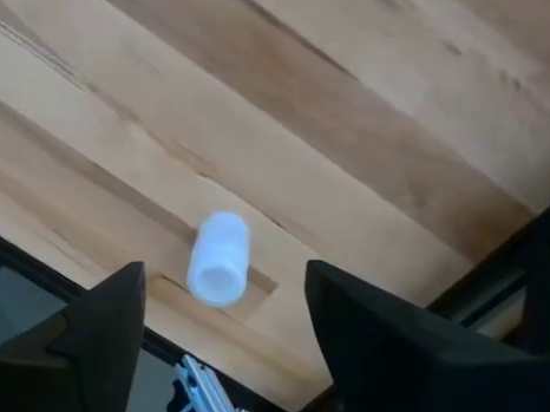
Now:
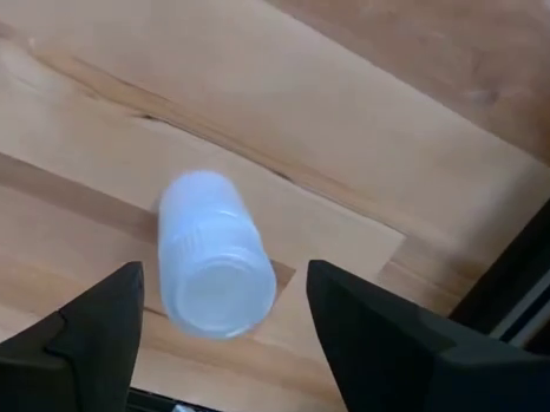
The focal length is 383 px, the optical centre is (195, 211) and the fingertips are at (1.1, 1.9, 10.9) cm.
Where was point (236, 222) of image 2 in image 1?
[234, 246]
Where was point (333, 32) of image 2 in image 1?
[320, 148]
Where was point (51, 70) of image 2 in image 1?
[153, 139]
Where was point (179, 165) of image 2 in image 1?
[217, 205]
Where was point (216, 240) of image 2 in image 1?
[220, 253]
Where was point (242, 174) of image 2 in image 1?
[252, 218]
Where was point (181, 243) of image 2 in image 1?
[204, 251]
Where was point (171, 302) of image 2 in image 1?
[192, 283]
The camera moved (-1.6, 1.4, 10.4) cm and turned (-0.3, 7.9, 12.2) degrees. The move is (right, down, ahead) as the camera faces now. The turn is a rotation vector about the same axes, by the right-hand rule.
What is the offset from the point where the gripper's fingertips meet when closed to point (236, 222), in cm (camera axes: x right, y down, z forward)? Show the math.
Match in image 1: (234, 246)
Lens distortion: small
Corrected for the turn = (234, 246) rotated by (0.3, -7.9, -12.2) degrees = (188, 240)
Shift in x = 188 - 236 = -48 px
Pixels from centre = 188 - 195 = -7 px
Depth = (focal length * move right - pixels from centre * move ahead) / shift = (383 * (-1.6) - (-7) * 10.4) / (-48) = (-612.8 - (-72.8)) / (-48) = -540 / (-48) = 11.2 cm
Right of the camera = (x - centre x) * depth / focal length = (236 - 195) * 11.2 / 383 = 1.2 cm
Down from the camera = (y - centre y) * depth / focal length = (222 - 211) * 11.2 / 383 = 0.3 cm
Offset = (right, down, depth) - fingertips = (1.2, 0.3, 11.2) - (1.1, 1.9, 10.9) = (0.1, -1.6, 0.3) cm
Would closing now pinch that exact spot? maybe
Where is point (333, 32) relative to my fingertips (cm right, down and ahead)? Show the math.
Match in image 1: (320, 148)
Lens distortion: small
Corrected for the turn = (320, 148) rotated by (0.3, -7.9, -12.2) degrees = (249, 129)
Shift in y = 129 - 32 = 97 px
Pixels from centre = 129 - 211 = -82 px
Depth = (focal length * move down - pixels from centre * move ahead) / shift = (383 * 1.4 - (-82) * 10.4) / 97 = (536.2 - (-852.8)) / 97 = 1389 / 97 = 14.3 cm
Right of the camera = (x - centre x) * depth / focal length = (333 - 195) * 14.3 / 383 = 5.2 cm
Down from the camera = (y - centre y) * depth / focal length = (32 - 211) * 14.3 / 383 = -6.7 cm
Offset = (right, down, depth) - fingertips = (5.2, -6.7, 14.3) - (1.1, 1.9, 10.9) = (4.1, -8.6, 3.4) cm
Would closing now pinch that exact spot? no
